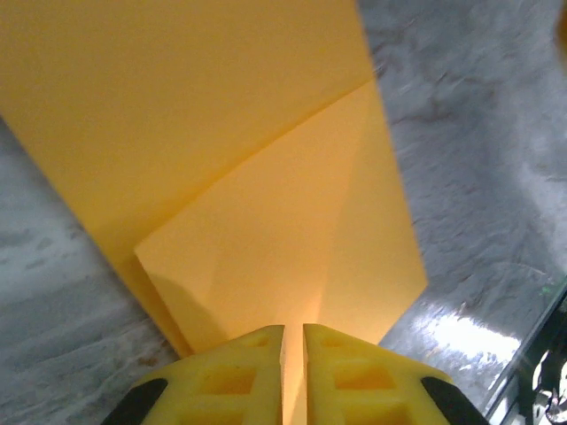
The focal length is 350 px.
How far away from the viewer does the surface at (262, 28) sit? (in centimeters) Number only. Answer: 8.9
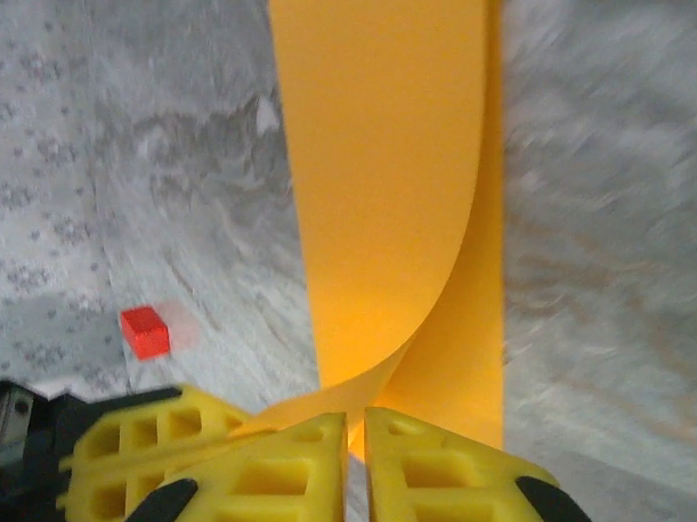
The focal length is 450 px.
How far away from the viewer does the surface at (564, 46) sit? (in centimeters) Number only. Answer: 10.1
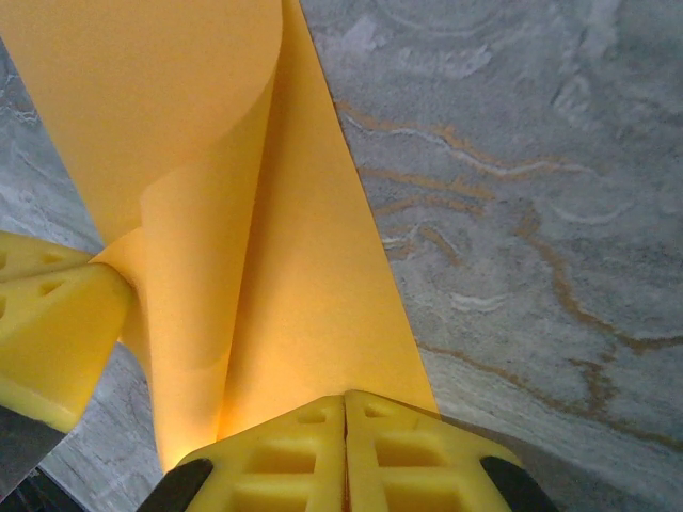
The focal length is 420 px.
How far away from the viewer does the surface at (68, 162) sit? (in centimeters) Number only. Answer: 13.1
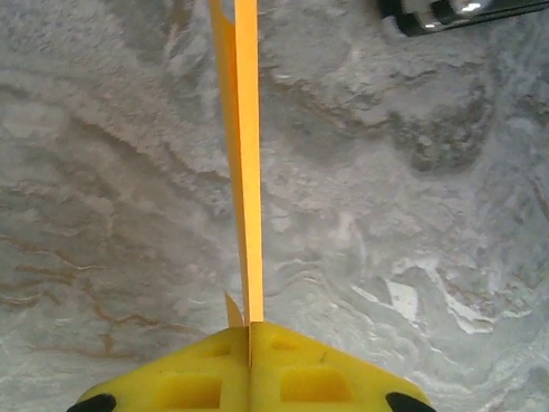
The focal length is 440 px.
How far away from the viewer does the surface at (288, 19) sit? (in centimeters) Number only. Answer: 23.4
